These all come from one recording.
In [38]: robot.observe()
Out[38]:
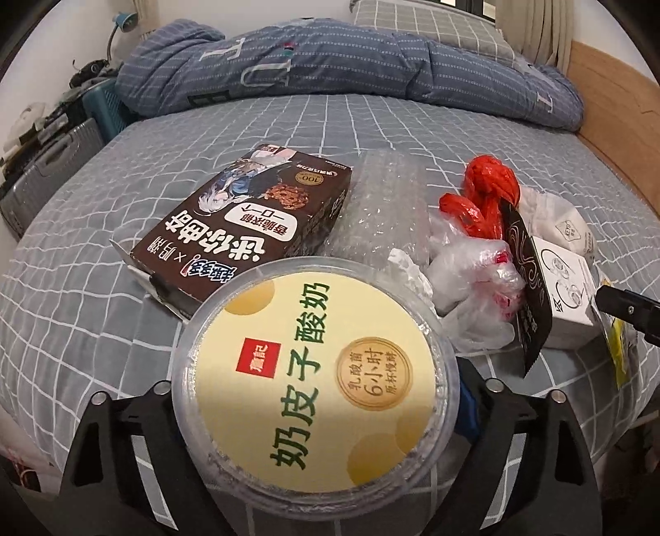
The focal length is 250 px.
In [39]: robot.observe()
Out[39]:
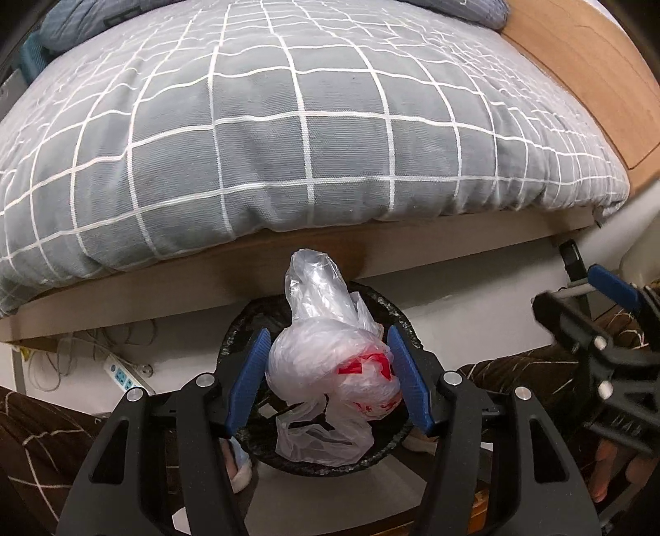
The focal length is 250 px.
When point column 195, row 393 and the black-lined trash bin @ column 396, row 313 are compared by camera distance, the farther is the black-lined trash bin @ column 396, row 313.
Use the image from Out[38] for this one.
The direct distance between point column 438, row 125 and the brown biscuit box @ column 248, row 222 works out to 494 mm.
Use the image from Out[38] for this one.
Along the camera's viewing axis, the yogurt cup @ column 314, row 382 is 66 mm out.
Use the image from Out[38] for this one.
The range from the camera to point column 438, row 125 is 436 mm.
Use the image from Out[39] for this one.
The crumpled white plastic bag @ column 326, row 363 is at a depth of 87 mm.
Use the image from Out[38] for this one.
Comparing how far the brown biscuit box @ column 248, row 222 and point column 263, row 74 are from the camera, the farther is point column 263, row 74.
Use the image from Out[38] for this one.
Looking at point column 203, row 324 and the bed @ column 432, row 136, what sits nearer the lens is point column 203, row 324.
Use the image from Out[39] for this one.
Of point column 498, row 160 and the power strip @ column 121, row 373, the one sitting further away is the power strip @ column 121, row 373.
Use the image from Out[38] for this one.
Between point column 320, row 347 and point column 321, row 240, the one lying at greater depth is point column 321, row 240.
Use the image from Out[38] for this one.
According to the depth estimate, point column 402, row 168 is 200 mm from the camera.
